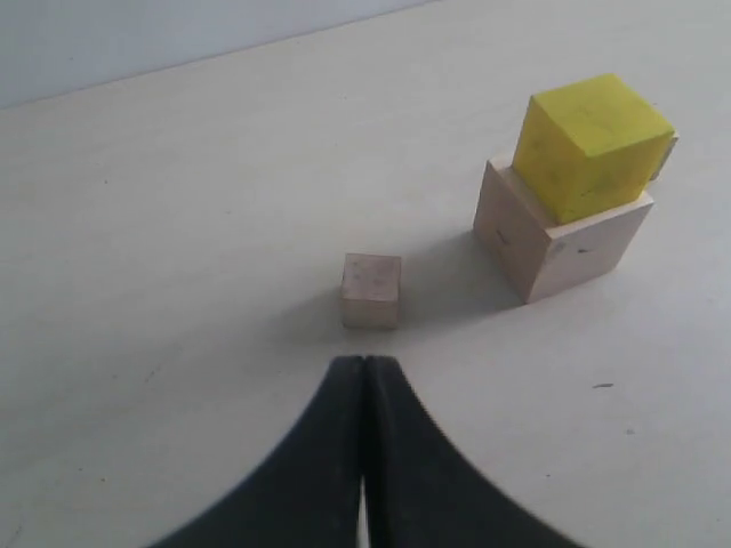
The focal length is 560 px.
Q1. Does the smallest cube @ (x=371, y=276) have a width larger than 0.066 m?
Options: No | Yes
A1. No

